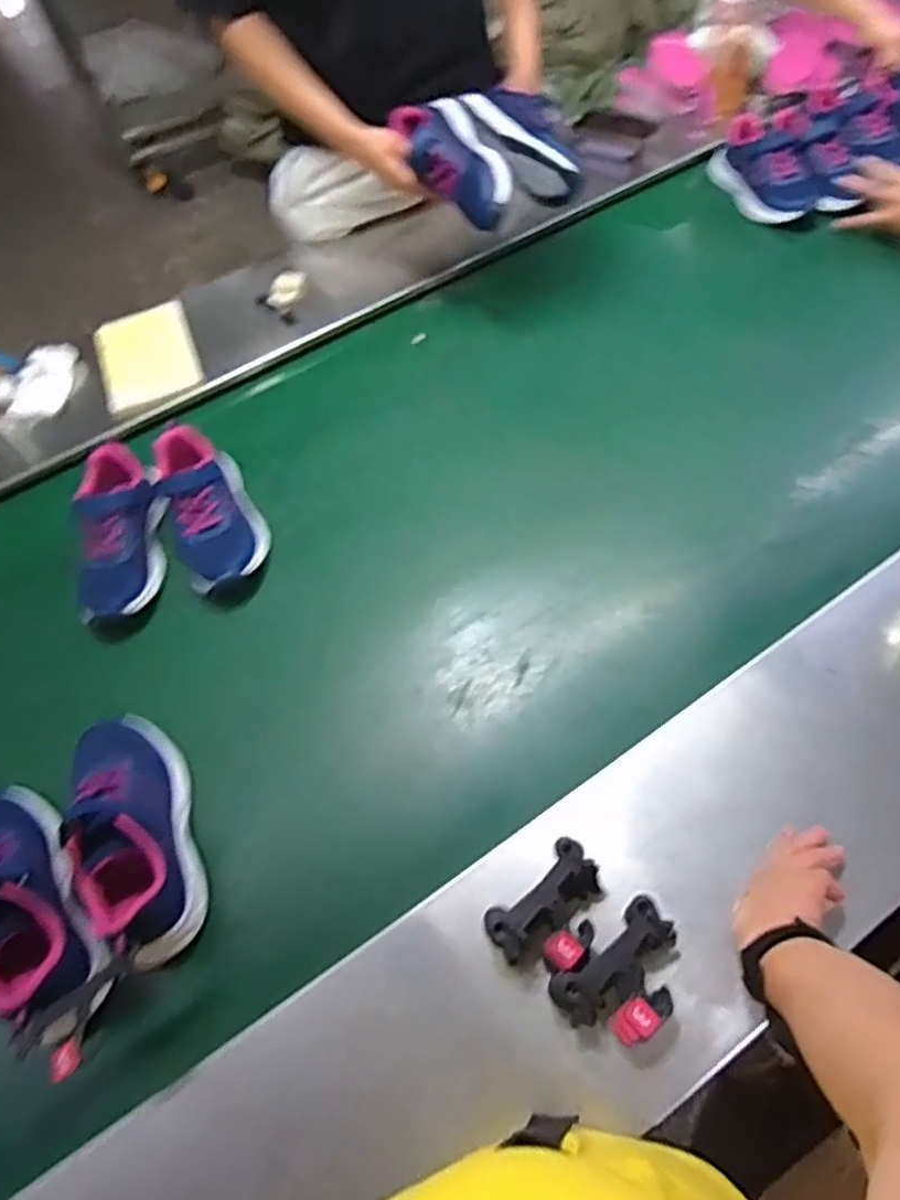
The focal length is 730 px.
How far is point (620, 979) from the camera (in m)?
0.56
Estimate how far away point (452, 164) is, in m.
0.96
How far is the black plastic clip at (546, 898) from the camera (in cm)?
61.1
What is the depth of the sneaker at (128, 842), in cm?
68.0
